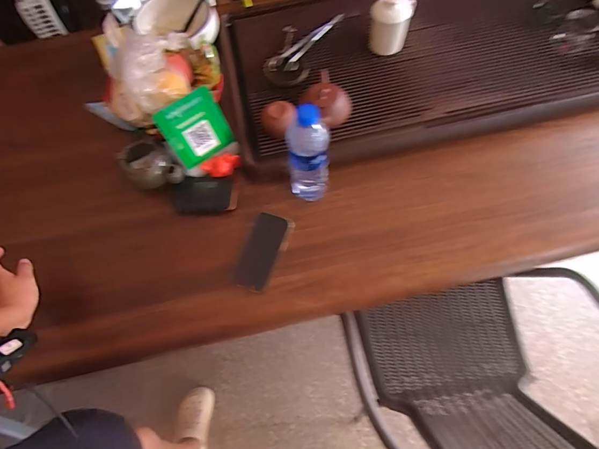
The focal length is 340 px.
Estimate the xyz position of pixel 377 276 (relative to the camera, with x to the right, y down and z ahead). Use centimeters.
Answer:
(14.4, 9.6, 63.1)

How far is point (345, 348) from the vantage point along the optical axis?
1.233 metres

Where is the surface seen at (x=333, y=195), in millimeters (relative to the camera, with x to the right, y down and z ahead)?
(68, -59, 693)

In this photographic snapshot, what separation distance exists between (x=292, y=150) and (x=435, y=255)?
33.3 cm

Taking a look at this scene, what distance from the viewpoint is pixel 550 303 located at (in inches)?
50.56

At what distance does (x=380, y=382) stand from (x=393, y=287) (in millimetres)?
355

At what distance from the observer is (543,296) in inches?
51.00

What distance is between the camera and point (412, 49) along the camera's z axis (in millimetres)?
775

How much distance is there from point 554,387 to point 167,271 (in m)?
1.332

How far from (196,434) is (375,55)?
3.994 ft

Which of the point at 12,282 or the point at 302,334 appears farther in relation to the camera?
the point at 302,334

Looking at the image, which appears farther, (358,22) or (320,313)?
(358,22)

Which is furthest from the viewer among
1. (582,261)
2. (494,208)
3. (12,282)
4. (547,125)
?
(582,261)

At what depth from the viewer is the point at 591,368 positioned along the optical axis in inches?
46.06

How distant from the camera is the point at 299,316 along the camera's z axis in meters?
0.631

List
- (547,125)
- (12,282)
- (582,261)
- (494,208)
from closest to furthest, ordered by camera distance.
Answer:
(12,282)
(494,208)
(547,125)
(582,261)

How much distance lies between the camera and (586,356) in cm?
118.4

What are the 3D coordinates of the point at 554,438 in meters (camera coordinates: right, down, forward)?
(0.484, 0.407, 0.652)

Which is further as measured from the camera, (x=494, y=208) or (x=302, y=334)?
(x=302, y=334)

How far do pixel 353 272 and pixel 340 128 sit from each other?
289 mm

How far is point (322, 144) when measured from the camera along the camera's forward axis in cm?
55.4

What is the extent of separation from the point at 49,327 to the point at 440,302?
34.91 inches

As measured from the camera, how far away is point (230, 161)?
2.298ft
